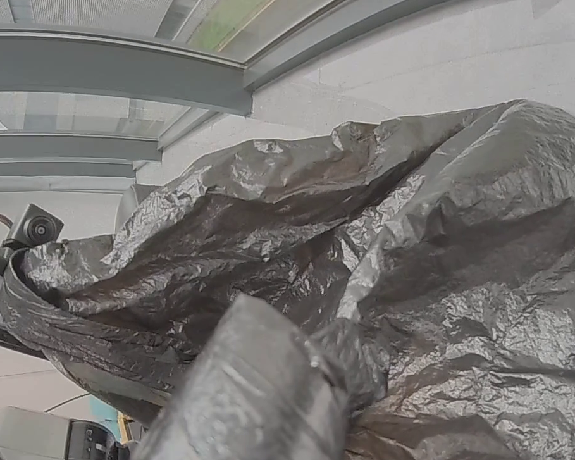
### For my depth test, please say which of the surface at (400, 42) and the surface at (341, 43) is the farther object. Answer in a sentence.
Of the surface at (400, 42) and the surface at (341, 43), the more remote from the camera is the surface at (341, 43).

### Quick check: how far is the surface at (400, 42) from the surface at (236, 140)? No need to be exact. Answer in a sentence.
A string stretched from the surface at (400, 42) to the surface at (236, 140) would measure 69 centimeters.

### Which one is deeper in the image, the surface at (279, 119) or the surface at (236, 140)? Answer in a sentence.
When the surface at (236, 140) and the surface at (279, 119) are compared by camera distance, the farther is the surface at (236, 140).

